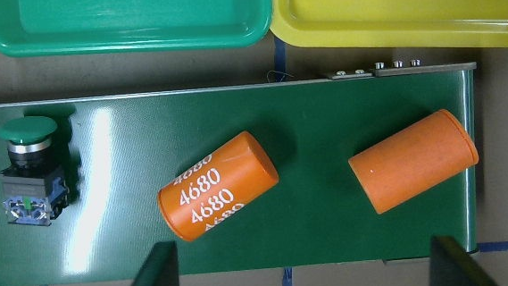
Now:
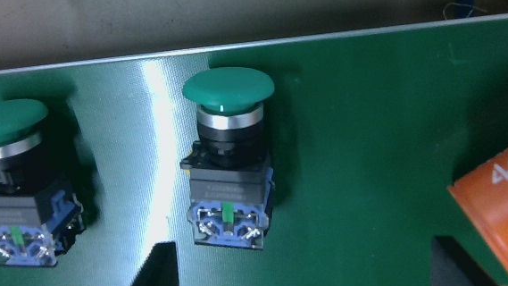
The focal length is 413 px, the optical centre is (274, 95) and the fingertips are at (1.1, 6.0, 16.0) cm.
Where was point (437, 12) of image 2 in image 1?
[263, 75]
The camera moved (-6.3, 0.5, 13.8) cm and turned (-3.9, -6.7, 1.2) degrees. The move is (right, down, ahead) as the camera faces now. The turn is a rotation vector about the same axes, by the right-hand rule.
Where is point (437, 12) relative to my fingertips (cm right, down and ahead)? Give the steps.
In image 1: (263, 75)
Lens distortion: small
Without the rotation = (263, 75) rotated by (3.9, 6.7, -1.2) degrees = (311, 46)
Parallax in x = 311 - 437 = -126 px
Pixels from centre = 311 - 274 = 37 px
Depth = (focal length * move right - pixels from centre * move ahead) / parallax = (413 * (-6.3) - 37 * 13.8) / (-126) = (-2601.9 - 510.6) / (-126) = -3112.5 / (-126) = 24.7 cm
Right of the camera = (x - centre x) * depth / focal length = (437 - 274) * 24.7 / 413 = 9.7 cm
Down from the camera = (y - centre y) * depth / focal length = (12 - 95) * 24.7 / 413 = -5.0 cm
From the fingertips = (right, down, depth) - fingertips = (9.7, -5.0, 24.7) - (1.1, 6.0, 16.0) = (8.6, -11.0, 8.7) cm
Between the fingers? no
